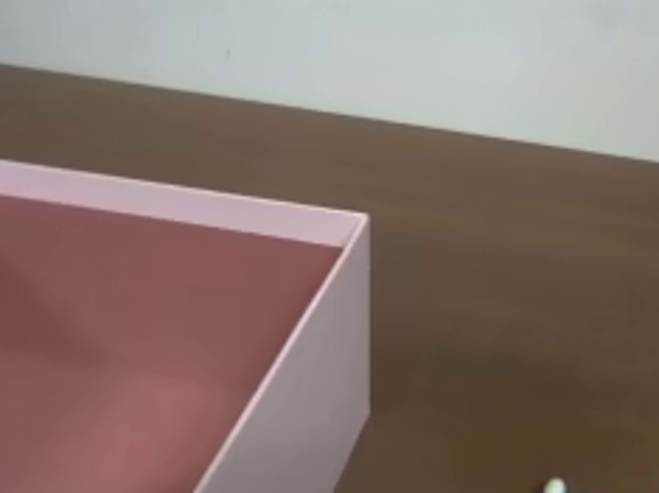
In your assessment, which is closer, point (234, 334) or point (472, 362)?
point (234, 334)

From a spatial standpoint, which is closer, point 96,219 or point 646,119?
point 96,219

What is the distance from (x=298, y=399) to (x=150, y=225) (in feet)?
0.36

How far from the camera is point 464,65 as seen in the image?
0.61m

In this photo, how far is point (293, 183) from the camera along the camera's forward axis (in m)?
0.57

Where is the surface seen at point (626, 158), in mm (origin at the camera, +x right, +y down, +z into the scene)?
(204, -61, 601)

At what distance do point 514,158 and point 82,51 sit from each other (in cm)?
34.1

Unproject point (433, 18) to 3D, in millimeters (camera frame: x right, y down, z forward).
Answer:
(70, -153, 607)

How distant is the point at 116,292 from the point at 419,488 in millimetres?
143

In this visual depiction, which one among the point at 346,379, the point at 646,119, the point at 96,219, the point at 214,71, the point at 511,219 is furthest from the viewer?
the point at 214,71

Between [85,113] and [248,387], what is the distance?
13.64 inches

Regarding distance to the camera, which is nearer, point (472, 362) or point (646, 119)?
point (472, 362)

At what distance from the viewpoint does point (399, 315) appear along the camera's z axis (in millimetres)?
442

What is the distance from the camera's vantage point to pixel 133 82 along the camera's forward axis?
72.3 centimetres

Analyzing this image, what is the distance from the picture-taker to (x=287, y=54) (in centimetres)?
66.2

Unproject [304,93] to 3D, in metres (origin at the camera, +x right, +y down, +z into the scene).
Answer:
(-0.015, -0.110, 0.672)

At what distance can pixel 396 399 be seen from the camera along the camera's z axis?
0.39 metres

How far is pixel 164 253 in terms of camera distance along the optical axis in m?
0.36

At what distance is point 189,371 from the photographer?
1.286 ft

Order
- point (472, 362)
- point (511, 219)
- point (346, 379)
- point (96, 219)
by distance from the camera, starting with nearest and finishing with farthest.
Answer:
1. point (346, 379)
2. point (96, 219)
3. point (472, 362)
4. point (511, 219)

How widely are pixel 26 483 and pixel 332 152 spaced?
31.6 cm

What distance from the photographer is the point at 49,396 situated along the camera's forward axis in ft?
1.31

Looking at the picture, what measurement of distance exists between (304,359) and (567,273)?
23.2 centimetres
